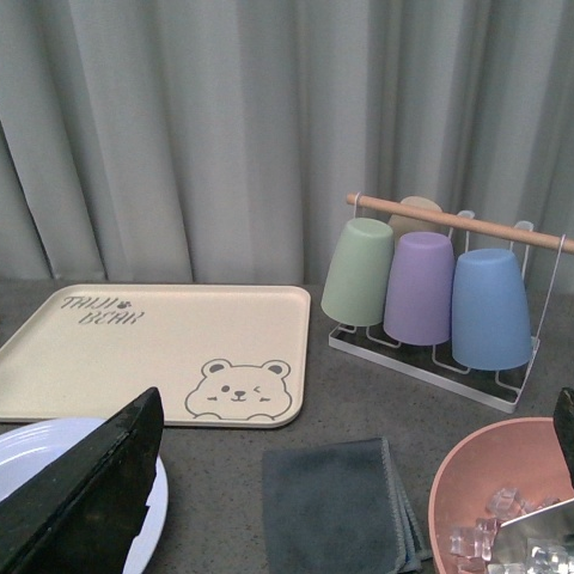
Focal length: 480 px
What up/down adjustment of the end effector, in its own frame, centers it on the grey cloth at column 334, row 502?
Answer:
Down by 284 millimeters.
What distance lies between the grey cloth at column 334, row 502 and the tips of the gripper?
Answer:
About 337 millimeters.
